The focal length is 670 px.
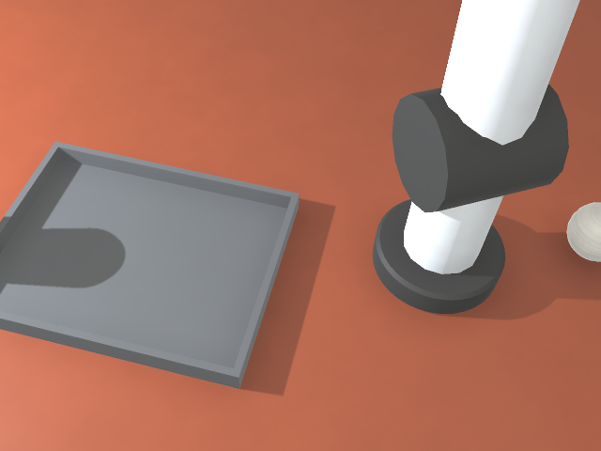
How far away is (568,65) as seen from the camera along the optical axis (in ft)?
3.29

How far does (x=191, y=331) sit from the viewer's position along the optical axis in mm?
688

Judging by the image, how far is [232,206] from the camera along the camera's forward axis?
795 mm

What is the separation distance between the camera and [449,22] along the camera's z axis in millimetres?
1057

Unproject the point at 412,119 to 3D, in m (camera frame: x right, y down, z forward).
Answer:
(0.099, -0.094, 0.597)

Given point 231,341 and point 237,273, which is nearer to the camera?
point 231,341

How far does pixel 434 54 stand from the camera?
1003 mm

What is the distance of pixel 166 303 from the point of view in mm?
707

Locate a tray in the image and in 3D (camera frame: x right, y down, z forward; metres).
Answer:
(143, 261), at (-0.173, 0.040, 0.739)

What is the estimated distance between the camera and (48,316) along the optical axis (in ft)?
2.27

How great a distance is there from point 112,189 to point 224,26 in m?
0.36

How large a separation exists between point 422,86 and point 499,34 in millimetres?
468

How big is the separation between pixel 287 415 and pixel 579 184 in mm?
480

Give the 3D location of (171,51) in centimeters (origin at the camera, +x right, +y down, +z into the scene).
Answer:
(-18.8, -25.3, 97.9)

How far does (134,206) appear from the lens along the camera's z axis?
0.79 m

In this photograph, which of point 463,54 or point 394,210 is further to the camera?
point 394,210

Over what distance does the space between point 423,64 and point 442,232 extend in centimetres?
40.9

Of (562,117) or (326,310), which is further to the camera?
(326,310)
